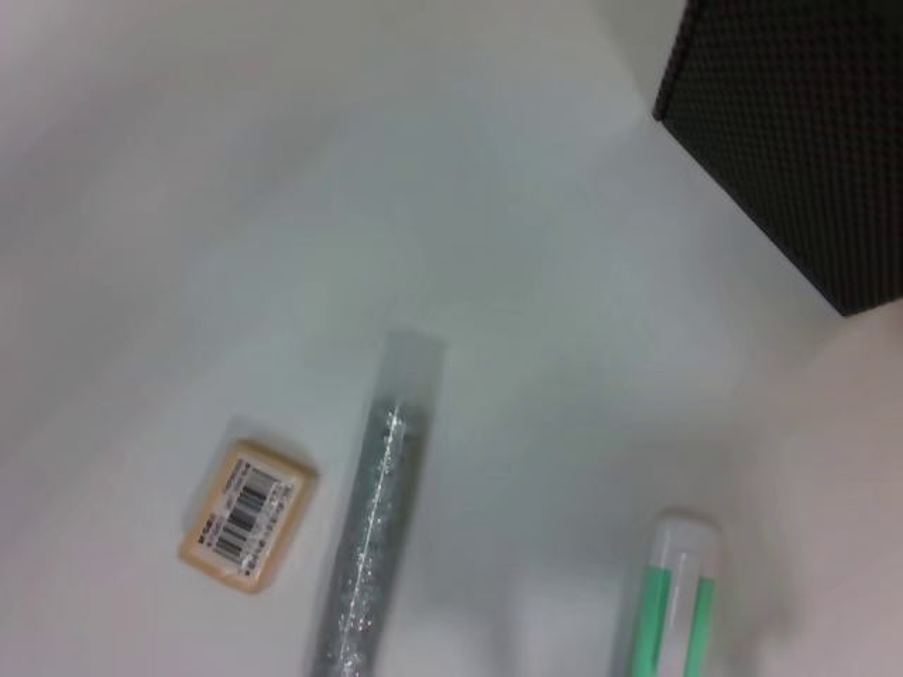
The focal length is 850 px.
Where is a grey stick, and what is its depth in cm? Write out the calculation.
Position in the image: (376, 536)
Endpoints: (341, 536), (400, 550)
Apparent span = √((400 - 341)² + (550 - 536)²) = 61 px
Physical span ≈ 1.5 cm
Depth = focal length × physical span / apparent span = 850 × 1.5 / 61 = 20.9 cm
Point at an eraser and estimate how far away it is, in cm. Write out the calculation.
Position in the image: (247, 511)
Endpoints: (217, 579), (278, 452)
Apparent span = √((278 - 217)² + (579 - 452)²) = 141 px
Physical span ≈ 3.4 cm
Depth = focal length × physical span / apparent span = 850 × 3.4 / 141 = 20.5 cm
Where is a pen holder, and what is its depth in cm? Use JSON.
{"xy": [804, 127], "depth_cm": 16.3}
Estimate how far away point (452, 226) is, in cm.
22.6
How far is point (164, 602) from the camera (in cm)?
22.3
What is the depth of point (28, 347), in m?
0.235
